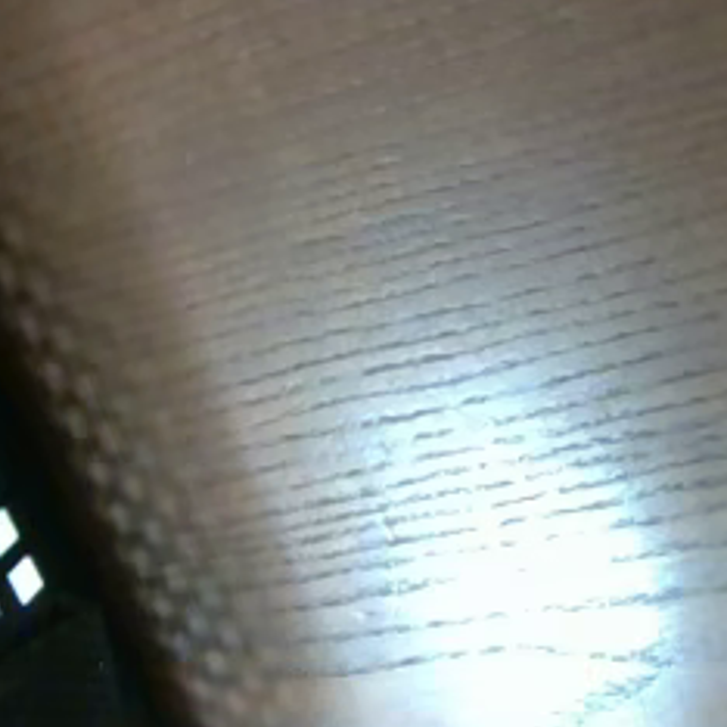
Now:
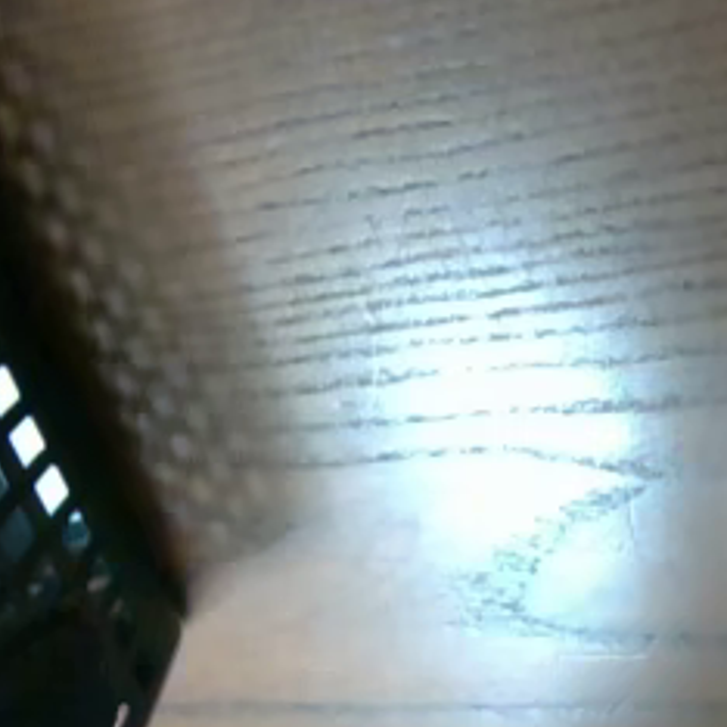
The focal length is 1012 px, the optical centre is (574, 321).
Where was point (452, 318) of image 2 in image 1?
[462, 529]
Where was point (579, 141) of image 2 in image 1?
[569, 364]
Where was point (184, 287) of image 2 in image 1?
[215, 514]
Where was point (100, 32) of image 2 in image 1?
[136, 296]
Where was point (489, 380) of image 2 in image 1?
[501, 584]
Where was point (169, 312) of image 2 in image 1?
[201, 537]
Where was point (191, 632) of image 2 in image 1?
out of view
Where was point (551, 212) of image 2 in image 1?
[548, 429]
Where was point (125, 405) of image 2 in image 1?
[162, 626]
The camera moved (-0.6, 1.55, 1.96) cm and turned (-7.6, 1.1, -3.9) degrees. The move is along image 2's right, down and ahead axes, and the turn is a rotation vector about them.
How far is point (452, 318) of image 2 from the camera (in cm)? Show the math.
Match in image 1: (462, 529)
Lens distortion: small
With the camera's turn undone = (462, 529) rotated by (7.6, -1.1, 3.9) degrees = (435, 384)
Parallax in y = 384 - 318 = 66 px
Pixels from centre = 384 - 321 = 63 px
Depth = (focal length × move down - pixels from centre × move ahead) / parallax = (1012 × 1.55 - 63 × 1.96) / 66 = (1568.6 - 123.48) / 66 = 1445.12 / 66 = 21.9 cm
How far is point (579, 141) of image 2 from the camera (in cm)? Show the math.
Match in image 1: (569, 364)
Lens distortion: small
With the camera's turn undone = (569, 364) rotated by (7.6, -1.1, 3.9) degrees = (551, 228)
Parallax in y = 228 - 141 = 87 px
Pixels from centre = 228 - 321 = -93 px
Depth = (focal length × move down - pixels from centre × move ahead) / parallax = (1012 × 1.55 - (-93) × 1.96) / 87 = (1568.6 - (-182.28)) / 87 = 1750.88 / 87 = 20.1 cm
